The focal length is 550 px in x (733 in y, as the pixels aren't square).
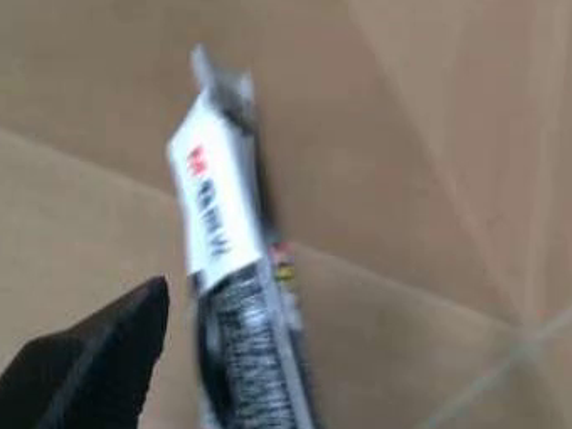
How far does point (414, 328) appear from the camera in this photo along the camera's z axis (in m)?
0.204

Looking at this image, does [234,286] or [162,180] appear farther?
[162,180]

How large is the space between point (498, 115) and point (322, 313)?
105mm

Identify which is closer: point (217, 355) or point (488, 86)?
point (217, 355)

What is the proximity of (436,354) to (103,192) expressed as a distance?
140 millimetres

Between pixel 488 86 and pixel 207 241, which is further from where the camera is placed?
pixel 488 86

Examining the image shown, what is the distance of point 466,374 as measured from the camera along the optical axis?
0.197 meters

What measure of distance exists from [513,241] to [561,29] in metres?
0.089

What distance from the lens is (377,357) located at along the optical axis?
201 millimetres

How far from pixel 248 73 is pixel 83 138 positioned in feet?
0.233

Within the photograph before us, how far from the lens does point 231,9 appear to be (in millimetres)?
253

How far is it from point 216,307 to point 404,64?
0.129 m

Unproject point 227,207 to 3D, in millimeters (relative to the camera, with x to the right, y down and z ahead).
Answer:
(-18, -1, 171)

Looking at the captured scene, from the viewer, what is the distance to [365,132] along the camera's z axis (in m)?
0.232

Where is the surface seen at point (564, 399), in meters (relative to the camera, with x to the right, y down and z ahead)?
(0.107, 0.053, 0.193)

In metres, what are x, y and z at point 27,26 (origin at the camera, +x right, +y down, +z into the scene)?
(-0.111, -0.060, 0.251)

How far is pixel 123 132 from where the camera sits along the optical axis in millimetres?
233

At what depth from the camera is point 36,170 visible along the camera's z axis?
0.749 ft

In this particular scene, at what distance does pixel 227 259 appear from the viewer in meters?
0.166

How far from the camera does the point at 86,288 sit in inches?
8.32

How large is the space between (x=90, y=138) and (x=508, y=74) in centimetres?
18.3
